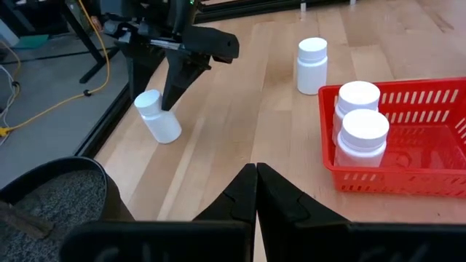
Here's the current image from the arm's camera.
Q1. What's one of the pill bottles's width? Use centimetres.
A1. 3.9 cm

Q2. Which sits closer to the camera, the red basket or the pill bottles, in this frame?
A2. the red basket

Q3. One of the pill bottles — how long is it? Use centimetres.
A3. 7.5 cm

